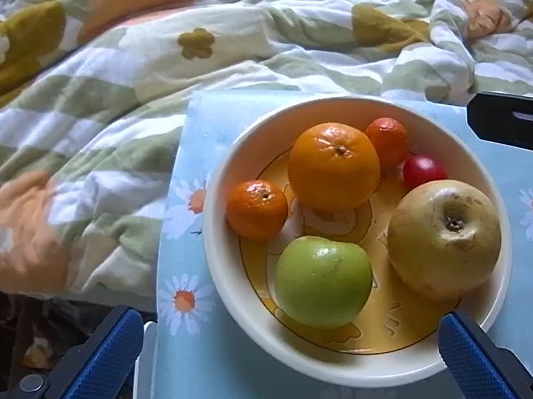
> If you widened the canvas to add room next to the green apple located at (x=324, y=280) on the side away from the small red tomato located at (x=419, y=169), which edge would you extend, left or right?
left
> A list of the two items meant to run from left to right was accidentally written right to left. Which item heads that mistaken list, the green apple or the small red tomato located at (x=419, y=169)?
the small red tomato
